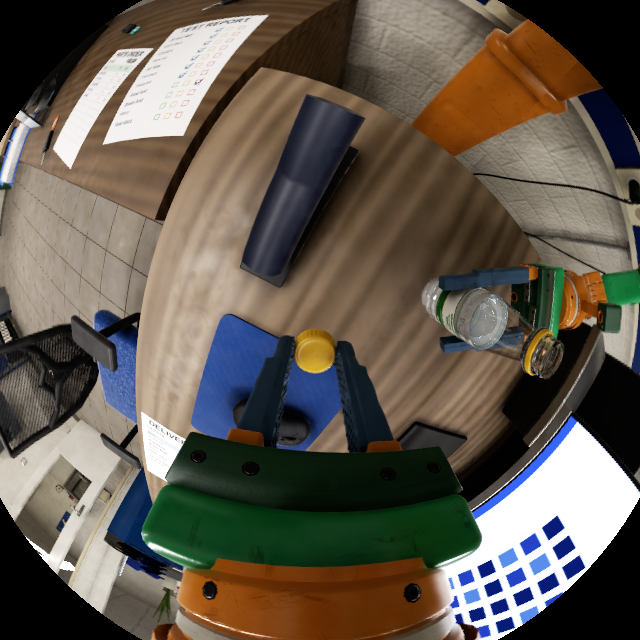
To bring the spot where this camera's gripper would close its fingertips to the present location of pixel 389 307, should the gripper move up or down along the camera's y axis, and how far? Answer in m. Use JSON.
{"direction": "up", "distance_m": 0.036}

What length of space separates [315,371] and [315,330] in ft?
0.099

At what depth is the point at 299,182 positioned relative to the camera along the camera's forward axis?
132mm

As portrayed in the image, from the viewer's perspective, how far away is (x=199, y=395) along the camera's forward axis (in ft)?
0.911

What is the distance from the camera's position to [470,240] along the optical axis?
0.216m

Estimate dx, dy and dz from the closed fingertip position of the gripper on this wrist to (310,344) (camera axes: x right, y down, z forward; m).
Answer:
(-0.003, -0.005, -0.015)

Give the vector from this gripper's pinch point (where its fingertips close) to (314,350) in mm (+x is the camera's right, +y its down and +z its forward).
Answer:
(0, 0, -14)

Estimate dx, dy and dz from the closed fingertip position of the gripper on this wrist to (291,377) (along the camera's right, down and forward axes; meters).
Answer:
(-0.032, 0.050, 0.100)

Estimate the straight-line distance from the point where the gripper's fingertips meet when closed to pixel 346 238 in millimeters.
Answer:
123

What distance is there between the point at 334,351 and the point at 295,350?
0.027 metres

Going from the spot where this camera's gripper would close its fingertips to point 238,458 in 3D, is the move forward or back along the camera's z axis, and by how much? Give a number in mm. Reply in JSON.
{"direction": "back", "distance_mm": 118}

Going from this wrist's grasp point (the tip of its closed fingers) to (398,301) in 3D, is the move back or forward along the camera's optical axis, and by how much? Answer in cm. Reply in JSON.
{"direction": "forward", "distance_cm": 7.4}

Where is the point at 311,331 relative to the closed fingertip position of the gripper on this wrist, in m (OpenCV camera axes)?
(-0.002, -0.013, -0.010)

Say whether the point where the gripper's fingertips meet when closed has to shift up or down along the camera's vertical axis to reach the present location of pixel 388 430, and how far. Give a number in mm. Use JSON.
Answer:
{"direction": "down", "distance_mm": 23}

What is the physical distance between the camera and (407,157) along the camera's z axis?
0.187 m

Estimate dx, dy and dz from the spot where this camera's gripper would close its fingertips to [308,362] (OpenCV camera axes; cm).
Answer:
(-0.4, 0.9, -1.1)

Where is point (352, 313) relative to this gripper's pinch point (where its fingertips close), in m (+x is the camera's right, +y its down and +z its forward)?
(0.040, -0.029, 0.078)

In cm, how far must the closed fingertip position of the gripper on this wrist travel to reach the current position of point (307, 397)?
13.7

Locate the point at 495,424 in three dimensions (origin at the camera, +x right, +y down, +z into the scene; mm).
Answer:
(373, 222, 327)

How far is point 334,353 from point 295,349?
28mm
